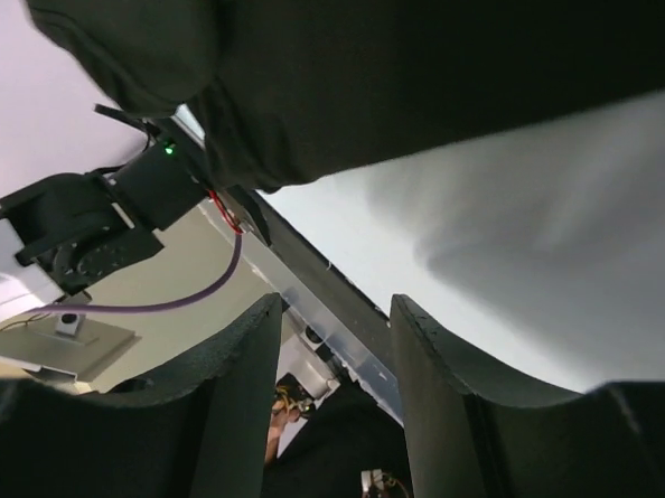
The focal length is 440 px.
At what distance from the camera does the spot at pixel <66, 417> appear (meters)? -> 0.039 meters
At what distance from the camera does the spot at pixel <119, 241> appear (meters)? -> 0.344 meters
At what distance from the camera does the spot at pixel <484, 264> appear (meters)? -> 0.121 meters
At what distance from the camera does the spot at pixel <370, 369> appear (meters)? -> 0.489 meters
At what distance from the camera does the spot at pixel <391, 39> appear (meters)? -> 0.077 meters
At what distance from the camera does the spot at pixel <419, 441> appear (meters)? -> 0.099 meters
